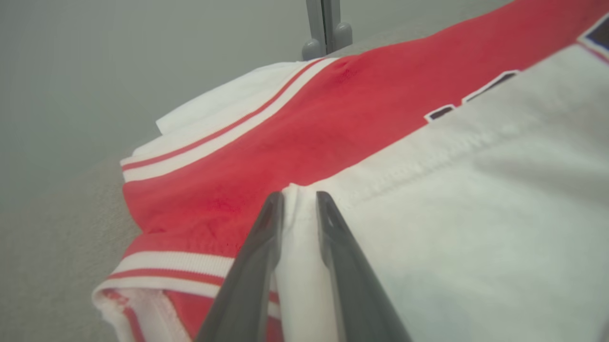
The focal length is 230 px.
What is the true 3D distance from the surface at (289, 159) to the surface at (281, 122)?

Around 23 millimeters

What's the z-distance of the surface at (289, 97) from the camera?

Around 142 millimeters

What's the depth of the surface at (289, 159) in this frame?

Around 123 millimeters

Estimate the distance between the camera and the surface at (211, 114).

Around 150 millimeters

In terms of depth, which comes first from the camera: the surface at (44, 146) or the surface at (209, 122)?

The surface at (209, 122)

